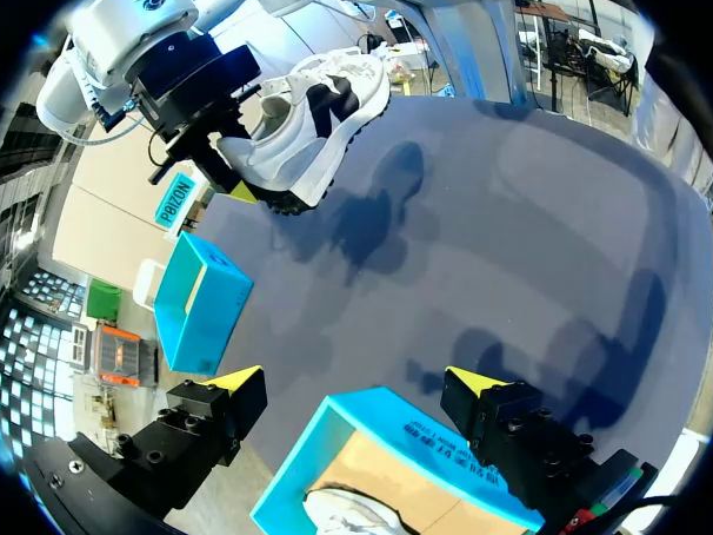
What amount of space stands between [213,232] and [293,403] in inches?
28.57

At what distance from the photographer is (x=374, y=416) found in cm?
23.9

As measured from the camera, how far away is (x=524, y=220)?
1.065ft

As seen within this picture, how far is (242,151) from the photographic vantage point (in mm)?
196

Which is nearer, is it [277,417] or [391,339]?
[391,339]

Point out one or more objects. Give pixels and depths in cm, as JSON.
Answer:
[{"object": "held shoe", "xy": [305, 119], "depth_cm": 22.0}, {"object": "box", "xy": [388, 441], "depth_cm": 19.5}]

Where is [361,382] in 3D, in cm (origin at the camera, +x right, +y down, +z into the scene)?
(0.9, 18.5, 37.1)

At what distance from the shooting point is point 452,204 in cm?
39.9

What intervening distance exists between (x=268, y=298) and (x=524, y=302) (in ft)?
1.667

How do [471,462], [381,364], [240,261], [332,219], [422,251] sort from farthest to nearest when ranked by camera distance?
1. [240,261]
2. [332,219]
3. [422,251]
4. [381,364]
5. [471,462]

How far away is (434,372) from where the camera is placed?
1.059 feet

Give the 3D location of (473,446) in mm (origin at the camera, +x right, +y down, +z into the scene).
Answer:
(44, 66, 68)

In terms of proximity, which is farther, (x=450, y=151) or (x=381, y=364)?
(x=450, y=151)

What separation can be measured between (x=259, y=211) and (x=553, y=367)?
31.04 inches

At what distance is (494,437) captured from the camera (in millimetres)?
55

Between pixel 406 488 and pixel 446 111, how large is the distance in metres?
0.749

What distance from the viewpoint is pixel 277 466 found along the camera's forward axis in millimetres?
383

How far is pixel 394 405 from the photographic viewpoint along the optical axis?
294 millimetres
